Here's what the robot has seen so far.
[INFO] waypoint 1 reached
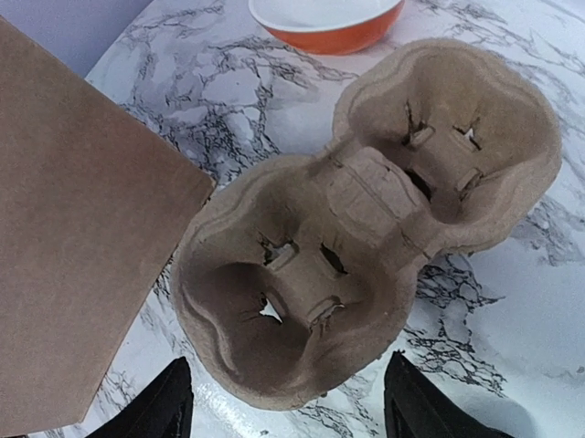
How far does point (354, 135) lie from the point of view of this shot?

14.6 centimetres.

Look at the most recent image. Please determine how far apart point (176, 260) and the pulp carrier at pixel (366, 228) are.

9.3 centimetres.

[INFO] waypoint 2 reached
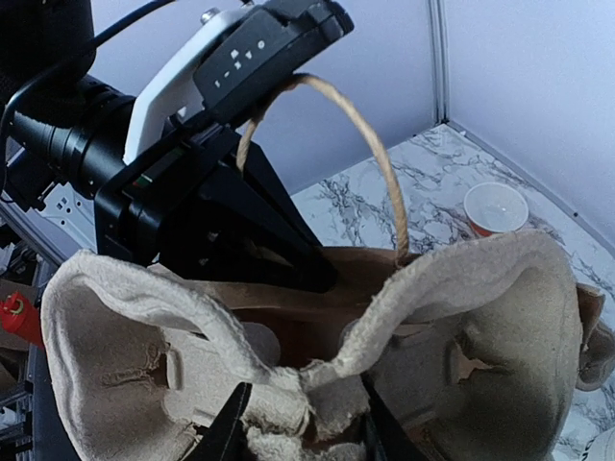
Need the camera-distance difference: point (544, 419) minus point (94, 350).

-2.2 centimetres.

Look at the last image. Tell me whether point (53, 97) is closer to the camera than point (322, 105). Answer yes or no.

Yes.

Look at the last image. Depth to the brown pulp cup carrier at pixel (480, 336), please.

10.9 centimetres.

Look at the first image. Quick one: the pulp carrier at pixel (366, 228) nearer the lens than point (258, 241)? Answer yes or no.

Yes.

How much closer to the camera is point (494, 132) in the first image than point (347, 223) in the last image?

48.9 centimetres.

